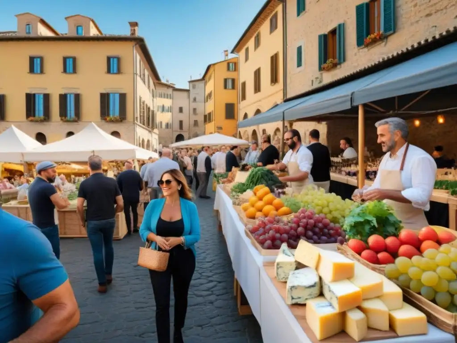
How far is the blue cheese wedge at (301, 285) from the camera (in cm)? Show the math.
Endpoints: (304, 267), (304, 304)
True size ≈ 18.0 cm
Size in pixels = 304 − 267 = 37 px
Focal length ≈ 400 px
Distance = focal length × true size / size in pixels = 400 × 18.0 / 37 = 194.6 cm
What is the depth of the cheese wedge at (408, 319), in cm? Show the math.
Endpoints: (389, 319), (426, 319)
True size ≈ 15.9 cm
Size in pixels = 426 − 389 = 37 px
Distance = focal length × true size / size in pixels = 400 × 15.9 / 37 = 171.9 cm
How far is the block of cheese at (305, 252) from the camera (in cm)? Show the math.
Endpoints: (295, 249), (319, 260)
True size ≈ 13.8 cm
Size in pixels = √((319 − 295)² + (260 − 249)²) = 26 px
Distance = focal length × true size / size in pixels = 400 × 13.8 / 26 = 212.3 cm
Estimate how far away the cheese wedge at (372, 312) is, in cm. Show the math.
Endpoints: (376, 297), (376, 329)
True size ≈ 13.6 cm
Size in pixels = 329 − 297 = 32 px
Distance = focal length × true size / size in pixels = 400 × 13.6 / 32 = 170.0 cm
